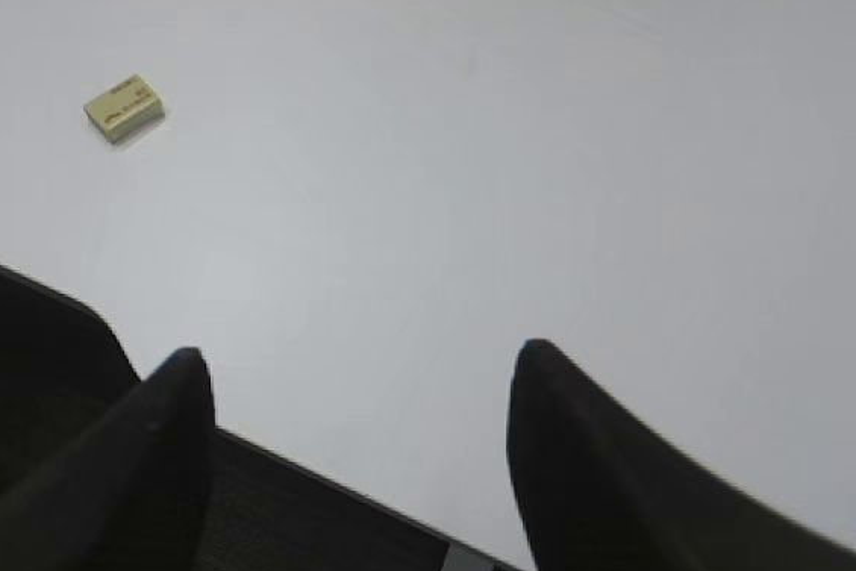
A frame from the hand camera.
how far in front of the tool tip is the eraser, along the approach
Use a full sentence. In the pointing direction, the distance still to close between the jaws and the eraser is 26.7 cm.
Lateral offset direction of the eraser relative to the TCP: left or right? Use a full sentence. The side of the gripper that the eraser is on is the left.
